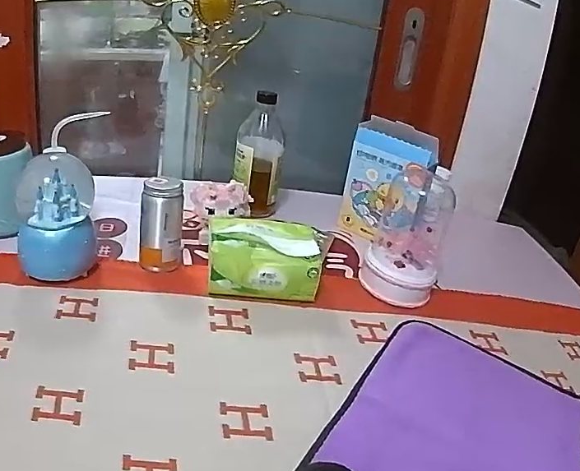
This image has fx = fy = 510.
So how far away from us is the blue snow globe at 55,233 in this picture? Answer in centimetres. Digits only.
54.5

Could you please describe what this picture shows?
A table covered with a beige and orange patterned cloth holds a blue snow globe, a metal can, a green tissue pack, a bottle of brown liquid, a colorful box, a clear dome with a pink base and a purple mat, with glass-paneled doors behind.

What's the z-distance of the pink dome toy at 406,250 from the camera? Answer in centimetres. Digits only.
66.3

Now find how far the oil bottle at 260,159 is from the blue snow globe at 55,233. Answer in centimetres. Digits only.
33.9

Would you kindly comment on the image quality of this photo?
Fairly clear but slightly soft.

